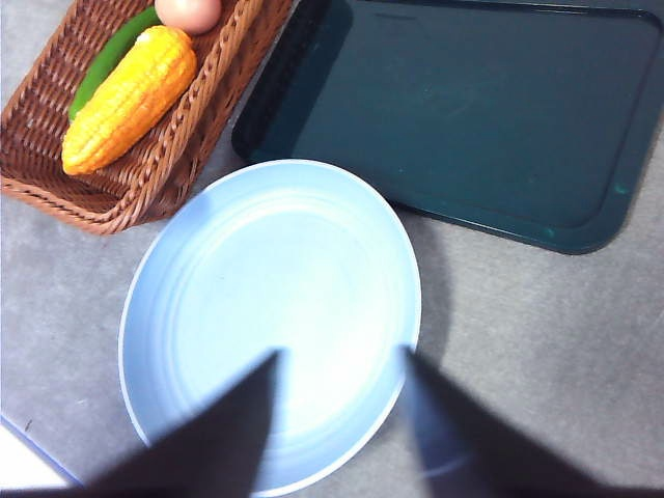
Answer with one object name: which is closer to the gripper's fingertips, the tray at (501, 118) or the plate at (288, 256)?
the plate
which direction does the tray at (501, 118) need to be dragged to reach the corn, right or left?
left
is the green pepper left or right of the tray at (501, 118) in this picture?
left
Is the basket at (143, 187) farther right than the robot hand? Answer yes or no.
no
